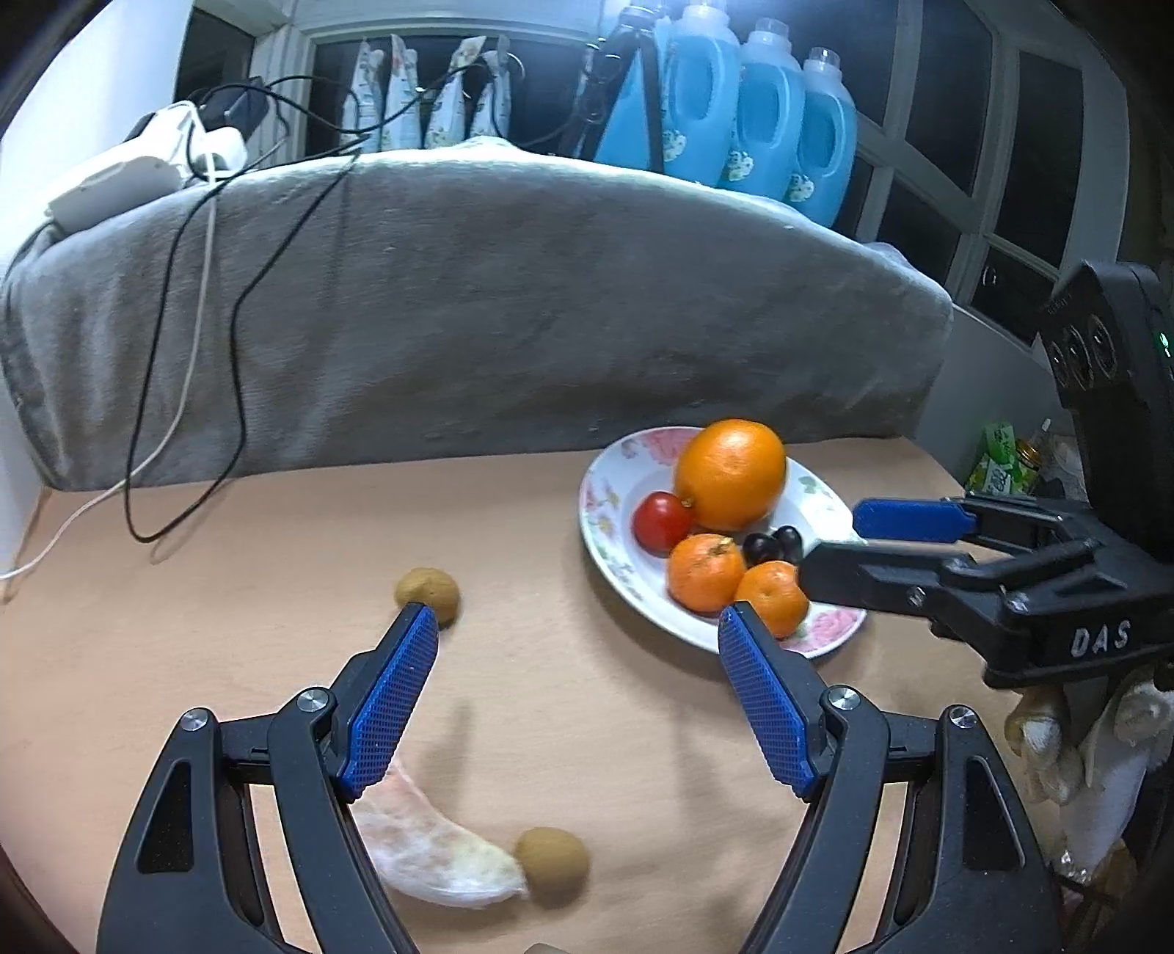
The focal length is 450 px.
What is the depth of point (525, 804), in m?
0.143
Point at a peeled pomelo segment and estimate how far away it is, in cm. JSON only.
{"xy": [422, 853], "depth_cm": 10.7}
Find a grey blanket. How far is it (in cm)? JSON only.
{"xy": [478, 299], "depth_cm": 22.6}
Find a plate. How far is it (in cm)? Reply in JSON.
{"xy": [637, 465], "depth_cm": 28.0}
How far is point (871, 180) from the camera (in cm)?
93.8
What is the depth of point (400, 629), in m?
0.100
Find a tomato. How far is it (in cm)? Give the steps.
Location: (662, 521)
Edge pixels: (638, 542), (682, 502)
Size in the image = √((682 - 638)² + (542 - 502)²) = 59 px
True size ≈ 3.2 cm
Depth = focal length × true size / size in the image = 450 × 3.2 / 59 = 24.4 cm
